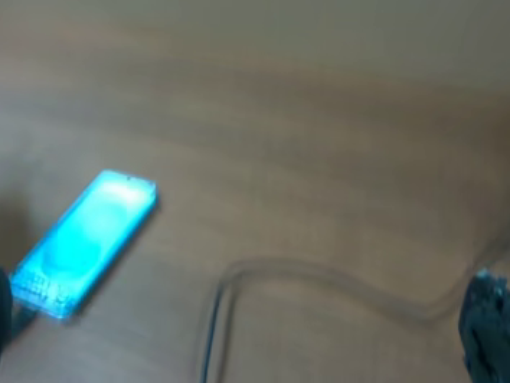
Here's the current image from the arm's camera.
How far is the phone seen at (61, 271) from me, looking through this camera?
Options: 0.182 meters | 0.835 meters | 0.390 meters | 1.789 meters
0.390 meters
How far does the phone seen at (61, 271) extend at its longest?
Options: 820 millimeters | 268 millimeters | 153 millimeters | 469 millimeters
153 millimeters
